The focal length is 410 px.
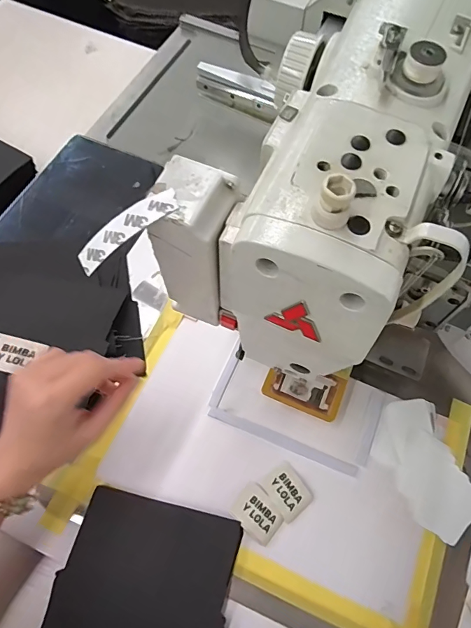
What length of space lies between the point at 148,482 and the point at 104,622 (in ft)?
0.41

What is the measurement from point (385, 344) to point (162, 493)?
0.28 metres

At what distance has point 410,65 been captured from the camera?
0.850 ft

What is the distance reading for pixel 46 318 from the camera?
43.6cm

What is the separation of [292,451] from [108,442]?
18.6 cm

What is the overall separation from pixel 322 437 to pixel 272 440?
0.05m

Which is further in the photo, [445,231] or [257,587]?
[257,587]

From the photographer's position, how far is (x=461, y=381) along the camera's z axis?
44.2 cm

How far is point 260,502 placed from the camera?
0.38m

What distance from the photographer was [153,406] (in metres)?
0.43

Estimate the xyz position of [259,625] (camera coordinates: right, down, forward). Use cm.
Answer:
(2.2, 27.7, 35.3)

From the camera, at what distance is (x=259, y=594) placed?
1.188 feet

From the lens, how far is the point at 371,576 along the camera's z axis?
366 millimetres

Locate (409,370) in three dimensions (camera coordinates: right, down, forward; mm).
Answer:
(183, 60, 415)

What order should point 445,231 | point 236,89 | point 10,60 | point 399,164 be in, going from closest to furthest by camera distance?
point 445,231, point 399,164, point 236,89, point 10,60

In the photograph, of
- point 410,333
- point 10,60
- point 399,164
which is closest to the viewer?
point 399,164

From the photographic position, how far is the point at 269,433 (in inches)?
16.54

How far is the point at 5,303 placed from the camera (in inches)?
17.29

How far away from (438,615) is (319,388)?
230 mm

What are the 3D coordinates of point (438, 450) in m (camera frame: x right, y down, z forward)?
(0.212, 0.143, 0.409)

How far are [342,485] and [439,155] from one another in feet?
1.01

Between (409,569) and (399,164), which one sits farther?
(409,569)
